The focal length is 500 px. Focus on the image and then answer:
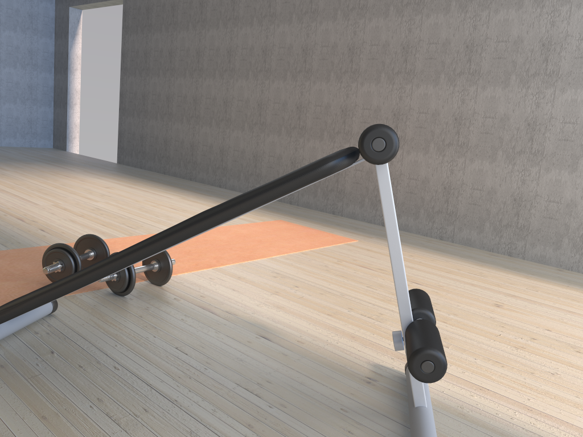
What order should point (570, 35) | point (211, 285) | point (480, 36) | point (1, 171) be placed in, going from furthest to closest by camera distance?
point (1, 171) > point (480, 36) > point (570, 35) > point (211, 285)

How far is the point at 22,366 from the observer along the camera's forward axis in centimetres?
140

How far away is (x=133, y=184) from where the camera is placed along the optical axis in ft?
16.3

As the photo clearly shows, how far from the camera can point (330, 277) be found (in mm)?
2520

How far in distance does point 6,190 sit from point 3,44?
4224 mm

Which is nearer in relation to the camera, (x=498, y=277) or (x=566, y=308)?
(x=566, y=308)

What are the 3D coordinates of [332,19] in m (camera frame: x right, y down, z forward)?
(0.35, -1.68, 4.25)

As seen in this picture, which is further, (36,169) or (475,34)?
(36,169)

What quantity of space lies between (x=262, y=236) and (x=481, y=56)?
1948 millimetres

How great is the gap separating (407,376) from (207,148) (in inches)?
170

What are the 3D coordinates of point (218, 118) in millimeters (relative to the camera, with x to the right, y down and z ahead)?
(-766, -1046, 5284)

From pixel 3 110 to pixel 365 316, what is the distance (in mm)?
7094

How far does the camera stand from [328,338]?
1.79 m

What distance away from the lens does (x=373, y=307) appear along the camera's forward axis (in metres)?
2.16

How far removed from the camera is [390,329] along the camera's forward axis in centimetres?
193

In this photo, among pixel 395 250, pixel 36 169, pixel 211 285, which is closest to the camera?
pixel 395 250

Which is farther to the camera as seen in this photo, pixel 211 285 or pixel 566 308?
pixel 566 308

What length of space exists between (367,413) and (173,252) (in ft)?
5.26

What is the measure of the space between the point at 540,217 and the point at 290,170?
2.18m

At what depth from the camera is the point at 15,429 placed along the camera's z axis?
1128mm

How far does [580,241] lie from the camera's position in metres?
3.15

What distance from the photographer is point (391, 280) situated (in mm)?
2589

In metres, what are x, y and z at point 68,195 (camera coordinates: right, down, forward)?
(-1.78, -0.18, 4.01)
